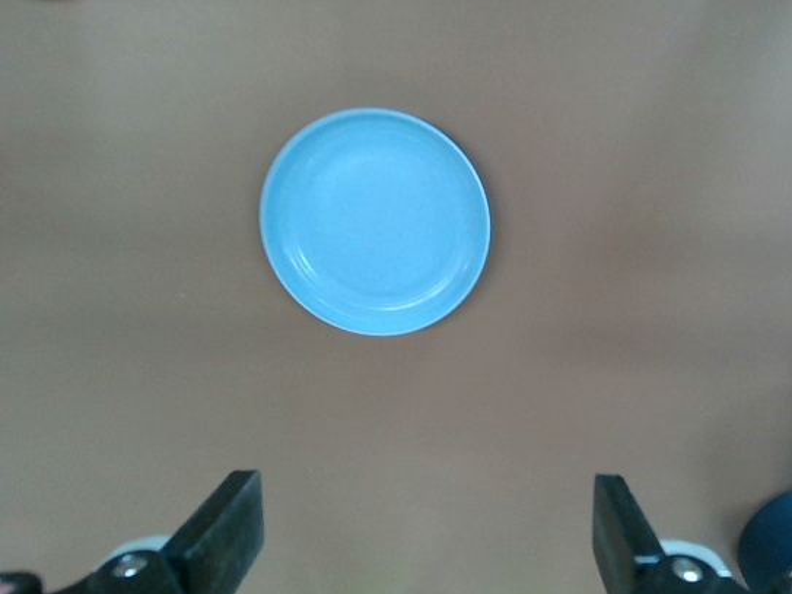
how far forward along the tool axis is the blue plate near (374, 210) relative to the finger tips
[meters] About 0.352 meters along the axis.
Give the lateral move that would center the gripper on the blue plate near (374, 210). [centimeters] About 7.2 centimeters to the left, I think.
